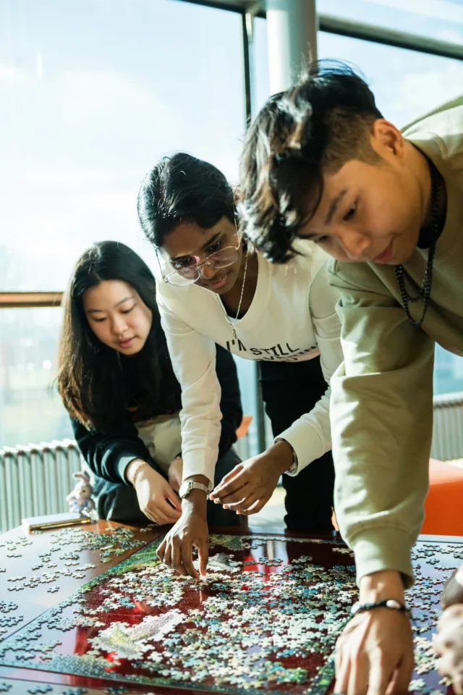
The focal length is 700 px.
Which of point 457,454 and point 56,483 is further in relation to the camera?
point 457,454

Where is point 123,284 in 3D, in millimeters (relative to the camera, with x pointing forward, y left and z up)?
(2574, 397, 233)

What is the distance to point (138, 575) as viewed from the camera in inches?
71.7

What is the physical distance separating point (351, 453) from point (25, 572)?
1.07 metres

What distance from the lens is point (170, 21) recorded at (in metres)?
4.86

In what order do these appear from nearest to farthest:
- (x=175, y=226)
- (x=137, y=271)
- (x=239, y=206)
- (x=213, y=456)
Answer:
(x=239, y=206)
(x=175, y=226)
(x=213, y=456)
(x=137, y=271)

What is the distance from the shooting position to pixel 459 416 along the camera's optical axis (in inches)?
249

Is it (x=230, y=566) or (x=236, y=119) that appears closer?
(x=230, y=566)

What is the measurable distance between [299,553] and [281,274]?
797 millimetres

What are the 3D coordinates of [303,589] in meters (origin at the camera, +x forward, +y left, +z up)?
(1.64, -0.17, -0.57)

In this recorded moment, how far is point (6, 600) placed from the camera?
172 cm

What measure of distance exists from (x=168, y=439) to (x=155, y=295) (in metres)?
0.55

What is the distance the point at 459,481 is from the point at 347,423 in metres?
2.24

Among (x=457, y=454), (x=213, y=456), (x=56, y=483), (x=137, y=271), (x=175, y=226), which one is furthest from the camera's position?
(x=457, y=454)

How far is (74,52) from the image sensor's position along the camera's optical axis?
4.51 meters

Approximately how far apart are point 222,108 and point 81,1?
1.22 metres

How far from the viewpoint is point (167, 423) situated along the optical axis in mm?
2701

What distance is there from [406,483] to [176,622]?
59 centimetres

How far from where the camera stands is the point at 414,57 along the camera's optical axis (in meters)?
5.91

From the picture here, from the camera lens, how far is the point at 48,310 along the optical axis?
14.9ft

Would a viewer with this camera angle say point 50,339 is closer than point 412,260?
No

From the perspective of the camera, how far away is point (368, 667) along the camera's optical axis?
1.03 metres

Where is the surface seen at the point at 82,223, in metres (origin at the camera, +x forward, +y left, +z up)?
(4.59, 0.98, 0.81)
